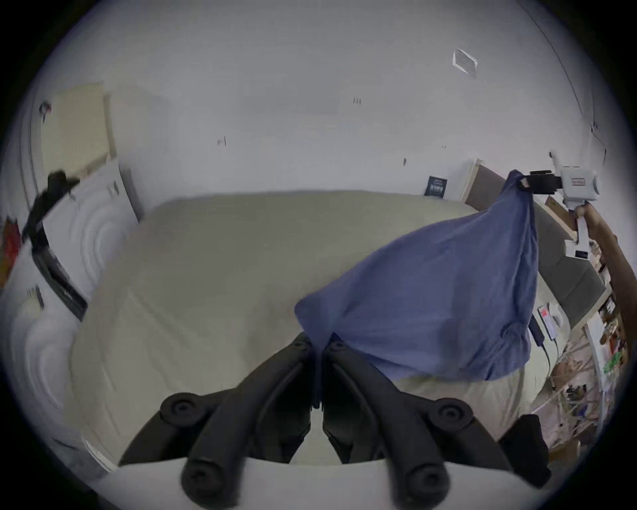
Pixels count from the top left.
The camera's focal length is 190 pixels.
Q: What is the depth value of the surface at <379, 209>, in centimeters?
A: The surface at <379, 209> is at a depth of 80.8 centimeters.
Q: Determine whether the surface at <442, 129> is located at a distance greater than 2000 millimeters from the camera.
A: no
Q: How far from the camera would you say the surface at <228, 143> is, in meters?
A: Seen from the camera, the surface at <228, 143> lies at a depth of 0.727 meters.
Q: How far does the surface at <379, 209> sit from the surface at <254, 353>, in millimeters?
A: The surface at <379, 209> lies at a distance from the surface at <254, 353> of about 744 millimeters.
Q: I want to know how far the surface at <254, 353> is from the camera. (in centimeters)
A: The camera sees the surface at <254, 353> at a depth of 32.9 centimeters.
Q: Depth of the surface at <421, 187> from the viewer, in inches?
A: From the viewpoint of this photo, the surface at <421, 187> is 41.4 inches away.
